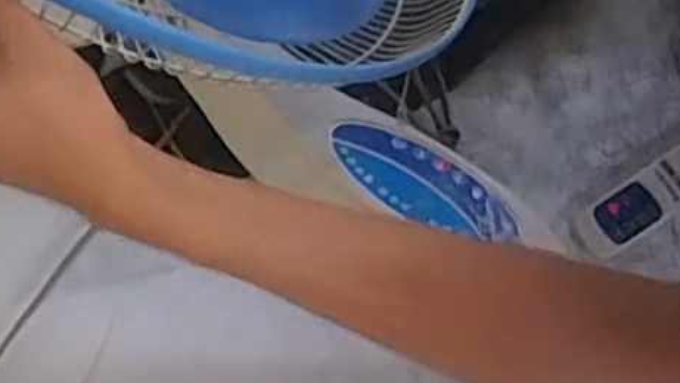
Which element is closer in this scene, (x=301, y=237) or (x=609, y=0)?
(x=301, y=237)

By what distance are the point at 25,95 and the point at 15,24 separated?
0.090 ft

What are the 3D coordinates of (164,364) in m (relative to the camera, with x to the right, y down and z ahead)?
(-0.118, 0.117, 0.603)

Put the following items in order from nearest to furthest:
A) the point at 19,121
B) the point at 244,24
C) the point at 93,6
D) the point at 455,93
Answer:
the point at 19,121 → the point at 93,6 → the point at 244,24 → the point at 455,93

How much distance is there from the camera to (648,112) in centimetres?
65.7

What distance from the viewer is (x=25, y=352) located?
60.3cm

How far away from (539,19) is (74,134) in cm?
41.6

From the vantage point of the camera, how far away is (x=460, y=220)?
1.818 feet

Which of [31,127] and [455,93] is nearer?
[31,127]

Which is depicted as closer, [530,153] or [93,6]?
[93,6]

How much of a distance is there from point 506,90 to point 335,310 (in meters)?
0.33

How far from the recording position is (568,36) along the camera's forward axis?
0.66m

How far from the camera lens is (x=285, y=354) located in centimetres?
61.0

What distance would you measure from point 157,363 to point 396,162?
8.25 inches

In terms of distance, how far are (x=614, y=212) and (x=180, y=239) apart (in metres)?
0.36

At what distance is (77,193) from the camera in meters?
0.34

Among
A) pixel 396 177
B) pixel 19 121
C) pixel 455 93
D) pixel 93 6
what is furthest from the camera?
pixel 455 93

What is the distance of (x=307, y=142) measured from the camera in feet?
1.88

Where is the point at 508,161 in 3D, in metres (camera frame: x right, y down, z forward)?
(0.120, -0.022, 0.642)

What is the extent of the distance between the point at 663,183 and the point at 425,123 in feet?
0.56

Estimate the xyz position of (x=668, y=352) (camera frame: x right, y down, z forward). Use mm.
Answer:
(142, 70, 392)

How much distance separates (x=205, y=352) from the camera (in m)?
0.61

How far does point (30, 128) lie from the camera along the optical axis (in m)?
0.33
